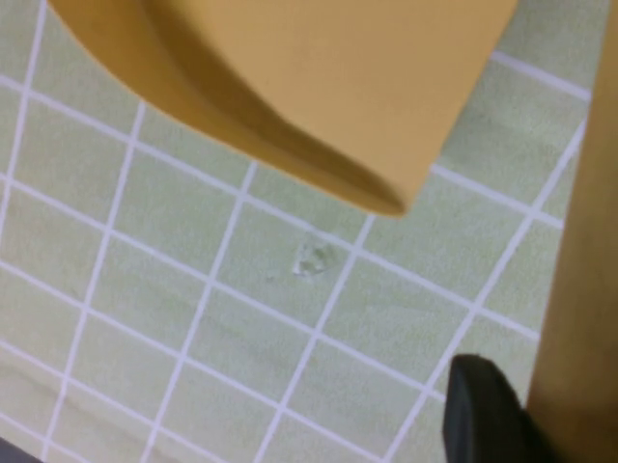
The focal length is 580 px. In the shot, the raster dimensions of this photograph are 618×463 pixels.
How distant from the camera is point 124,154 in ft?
0.747

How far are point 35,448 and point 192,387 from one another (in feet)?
0.328

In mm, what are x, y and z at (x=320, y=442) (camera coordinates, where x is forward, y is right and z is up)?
(247, 5, -83)

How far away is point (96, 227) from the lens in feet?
0.793

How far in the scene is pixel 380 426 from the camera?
23.7 cm

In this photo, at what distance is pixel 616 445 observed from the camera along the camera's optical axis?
0.251 feet

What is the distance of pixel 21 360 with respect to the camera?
276 millimetres

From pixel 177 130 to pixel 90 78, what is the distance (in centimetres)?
3.8

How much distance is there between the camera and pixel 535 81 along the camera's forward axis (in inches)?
7.20

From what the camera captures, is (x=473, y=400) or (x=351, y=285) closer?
(x=473, y=400)

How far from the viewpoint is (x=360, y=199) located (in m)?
0.208

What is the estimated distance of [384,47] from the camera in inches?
7.50

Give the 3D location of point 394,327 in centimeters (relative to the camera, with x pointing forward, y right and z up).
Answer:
(22.1, 3.3, -3.2)

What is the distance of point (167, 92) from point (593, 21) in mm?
141

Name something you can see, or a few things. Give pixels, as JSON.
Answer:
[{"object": "handle", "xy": [579, 288]}]

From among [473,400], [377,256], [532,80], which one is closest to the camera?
[473,400]

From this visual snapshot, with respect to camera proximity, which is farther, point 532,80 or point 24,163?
point 24,163

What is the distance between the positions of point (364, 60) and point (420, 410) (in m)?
0.133
